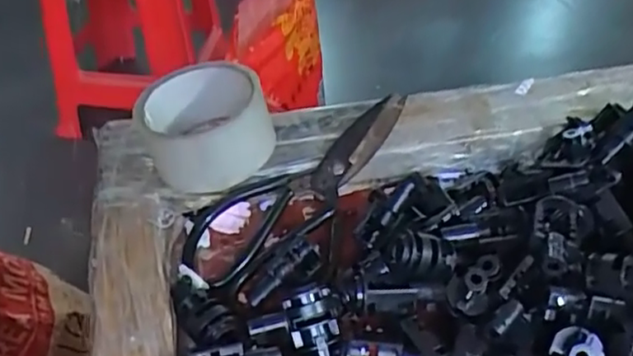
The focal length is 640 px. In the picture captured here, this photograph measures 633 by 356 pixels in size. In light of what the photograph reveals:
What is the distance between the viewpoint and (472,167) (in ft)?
1.574

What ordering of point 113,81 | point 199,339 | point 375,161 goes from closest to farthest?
point 199,339 → point 375,161 → point 113,81

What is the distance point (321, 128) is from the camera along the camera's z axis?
475mm

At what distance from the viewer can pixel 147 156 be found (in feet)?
1.579

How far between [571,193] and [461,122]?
0.387 ft

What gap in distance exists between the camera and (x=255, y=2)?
0.837 metres

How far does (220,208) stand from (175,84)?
0.109 metres

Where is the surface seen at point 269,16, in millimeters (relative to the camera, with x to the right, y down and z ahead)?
(-64, -218, 865)

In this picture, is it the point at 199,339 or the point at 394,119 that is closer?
the point at 199,339

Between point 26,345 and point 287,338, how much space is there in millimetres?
493

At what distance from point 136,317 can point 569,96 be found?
37.0 centimetres

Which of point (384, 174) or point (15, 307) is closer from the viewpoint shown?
point (384, 174)

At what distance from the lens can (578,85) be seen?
519 mm

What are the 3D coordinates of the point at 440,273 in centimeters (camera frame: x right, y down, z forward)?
(7.1, 5.4, 36.4)

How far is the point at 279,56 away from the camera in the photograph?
81.7 cm

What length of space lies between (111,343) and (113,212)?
109 mm

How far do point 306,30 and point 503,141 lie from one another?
414 mm

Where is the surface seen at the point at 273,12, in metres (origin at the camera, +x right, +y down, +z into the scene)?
(-0.059, -0.224, 0.865)

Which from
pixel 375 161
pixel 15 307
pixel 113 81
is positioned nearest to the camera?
pixel 375 161

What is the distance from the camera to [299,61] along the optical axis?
0.846 m

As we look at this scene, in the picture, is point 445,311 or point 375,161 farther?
point 375,161

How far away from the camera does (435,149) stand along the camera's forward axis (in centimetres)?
46.6

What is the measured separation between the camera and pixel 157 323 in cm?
36.6
